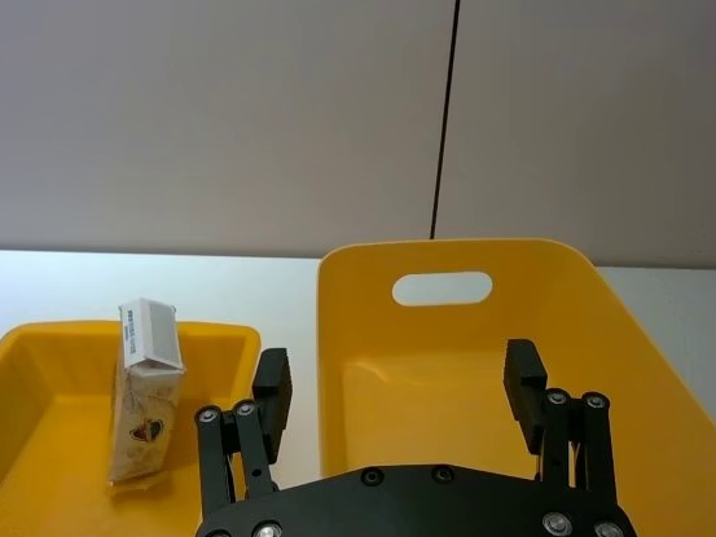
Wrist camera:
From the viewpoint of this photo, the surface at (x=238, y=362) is 0.384 m away.
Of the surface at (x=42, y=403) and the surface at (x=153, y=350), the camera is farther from the surface at (x=42, y=403).
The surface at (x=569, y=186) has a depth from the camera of 0.532 m.
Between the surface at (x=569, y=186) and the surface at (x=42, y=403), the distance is 0.522 m.
